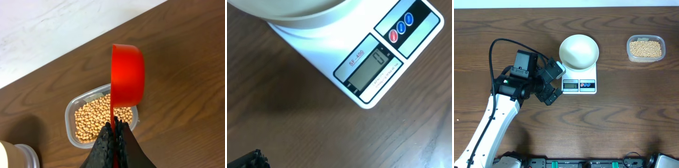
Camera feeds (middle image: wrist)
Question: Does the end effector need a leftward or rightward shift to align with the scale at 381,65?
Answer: right

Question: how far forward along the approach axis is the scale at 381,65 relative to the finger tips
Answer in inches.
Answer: 6.7

